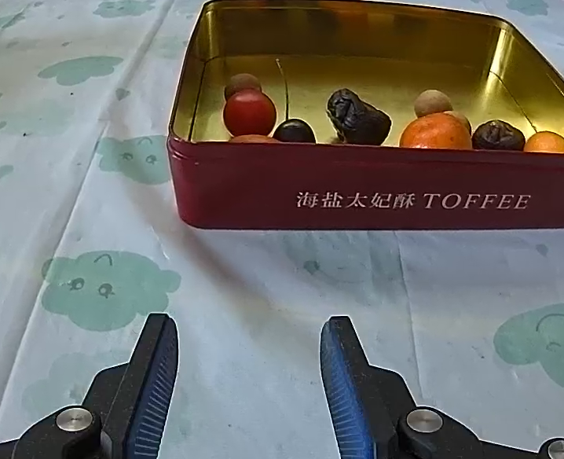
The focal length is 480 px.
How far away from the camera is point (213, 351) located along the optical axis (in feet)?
0.63

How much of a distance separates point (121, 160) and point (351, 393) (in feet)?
0.72

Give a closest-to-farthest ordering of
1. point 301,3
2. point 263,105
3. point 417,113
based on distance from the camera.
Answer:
point 263,105, point 417,113, point 301,3

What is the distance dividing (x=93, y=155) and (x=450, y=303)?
214 mm

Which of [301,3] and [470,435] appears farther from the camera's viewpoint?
[301,3]

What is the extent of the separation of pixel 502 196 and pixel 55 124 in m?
0.28

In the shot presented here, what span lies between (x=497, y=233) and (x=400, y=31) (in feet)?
0.61

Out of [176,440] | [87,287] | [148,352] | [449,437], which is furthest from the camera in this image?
[87,287]

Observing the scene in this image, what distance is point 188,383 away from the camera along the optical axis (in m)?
0.18

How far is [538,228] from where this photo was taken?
0.795 ft

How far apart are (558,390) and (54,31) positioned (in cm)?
47.6

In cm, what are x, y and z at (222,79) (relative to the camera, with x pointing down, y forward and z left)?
(-10.6, 33.0, 4.1)

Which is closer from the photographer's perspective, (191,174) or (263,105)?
(191,174)

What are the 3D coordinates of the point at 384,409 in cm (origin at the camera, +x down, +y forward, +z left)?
(3.3, 8.4, -1.9)

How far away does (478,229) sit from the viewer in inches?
9.49

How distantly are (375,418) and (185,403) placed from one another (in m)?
0.11

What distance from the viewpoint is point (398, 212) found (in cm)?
23.0

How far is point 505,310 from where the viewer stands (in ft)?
0.68

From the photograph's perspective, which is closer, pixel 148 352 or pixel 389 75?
pixel 148 352

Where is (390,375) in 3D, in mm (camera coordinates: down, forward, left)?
(30, 95, -22)

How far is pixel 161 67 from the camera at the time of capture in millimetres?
343

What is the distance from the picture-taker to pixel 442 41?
347 mm

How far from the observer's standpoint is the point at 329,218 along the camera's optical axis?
0.23m
